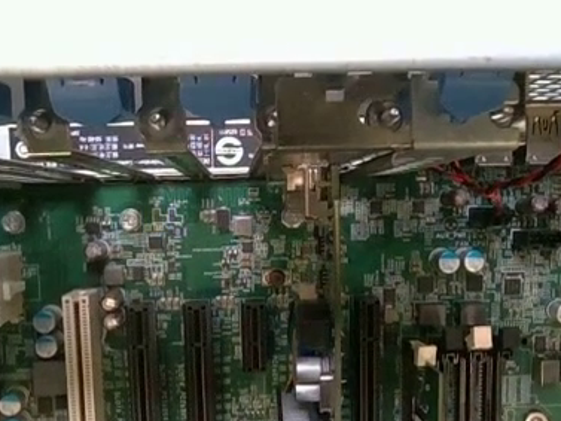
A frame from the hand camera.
camera proximity point (244, 17) vs point (21, 292): Point (244, 17)
nearer the camera, point (375, 122) or point (378, 325): Point (375, 122)
farthest of point (115, 209) and point (401, 119): Point (115, 209)
